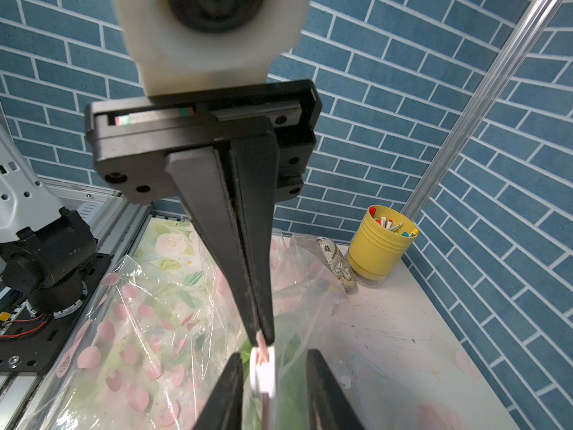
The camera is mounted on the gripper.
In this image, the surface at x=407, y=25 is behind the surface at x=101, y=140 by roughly forty-three centimetres.
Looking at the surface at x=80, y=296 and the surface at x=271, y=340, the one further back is the surface at x=80, y=296.
